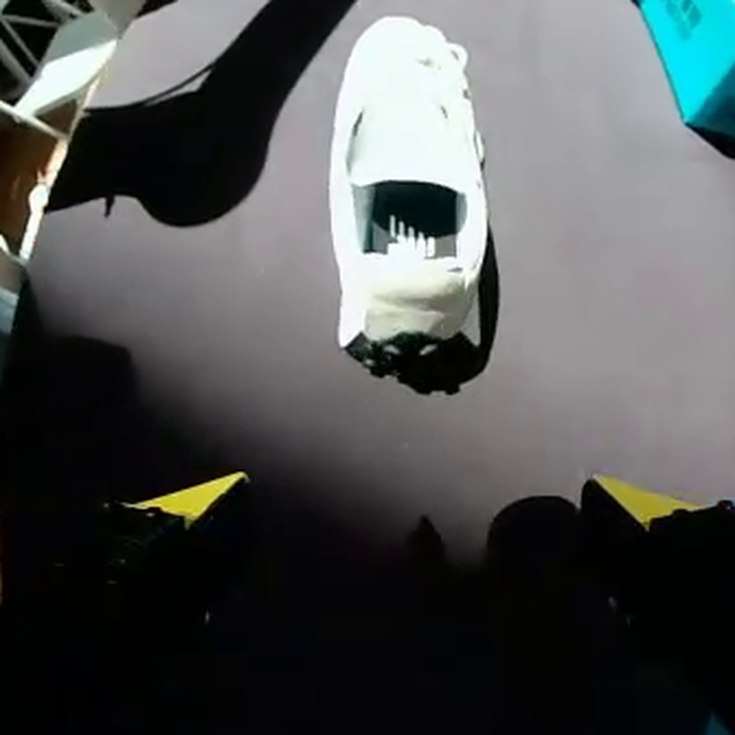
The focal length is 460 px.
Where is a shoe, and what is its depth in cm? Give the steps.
Pixel: (404, 150)
Edge pixels: (330, 186), (483, 186)
Size in pixels = 483 - 330 = 153 px
Physical size: about 8.7 cm
Distance = focal length * physical size / size in pixels = 460 * 8.7 / 153 = 26.2 cm
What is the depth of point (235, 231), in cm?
33.8
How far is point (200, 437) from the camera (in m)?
0.29
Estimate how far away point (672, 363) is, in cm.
31.8
